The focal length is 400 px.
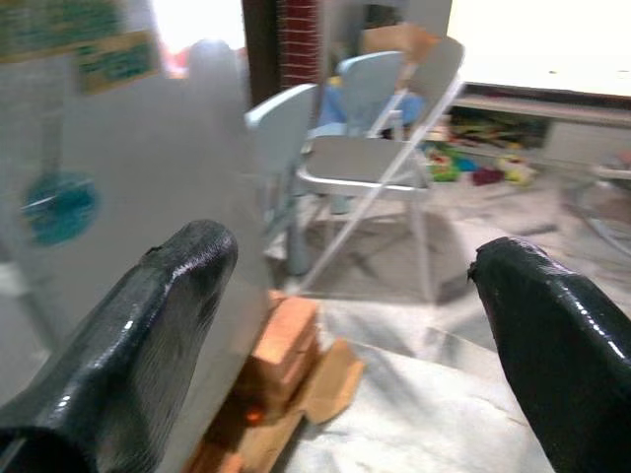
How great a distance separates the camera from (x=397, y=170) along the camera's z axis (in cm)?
101.1

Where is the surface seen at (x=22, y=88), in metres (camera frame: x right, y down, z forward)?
(-0.237, -0.118, 0.322)

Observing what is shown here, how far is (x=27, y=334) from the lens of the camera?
0.40m

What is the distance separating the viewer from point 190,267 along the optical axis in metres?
0.08

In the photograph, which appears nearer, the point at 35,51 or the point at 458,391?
the point at 35,51

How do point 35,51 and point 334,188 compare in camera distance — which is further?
point 334,188

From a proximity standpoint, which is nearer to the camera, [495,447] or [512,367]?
[512,367]

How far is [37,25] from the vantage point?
1.076 feet

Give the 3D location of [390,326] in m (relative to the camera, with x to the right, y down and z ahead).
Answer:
(0.222, 0.272, 1.164)

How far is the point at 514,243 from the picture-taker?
9.4 centimetres

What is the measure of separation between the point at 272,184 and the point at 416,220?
0.41 meters

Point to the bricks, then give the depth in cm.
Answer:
(282,346), 87.7 cm

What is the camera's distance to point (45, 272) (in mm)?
369

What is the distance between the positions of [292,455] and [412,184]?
71.2 centimetres

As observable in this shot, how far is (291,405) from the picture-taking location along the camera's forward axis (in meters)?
0.92

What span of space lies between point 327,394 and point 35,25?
0.86m

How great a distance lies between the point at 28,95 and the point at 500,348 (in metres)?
0.39

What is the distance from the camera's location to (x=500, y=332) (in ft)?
0.30
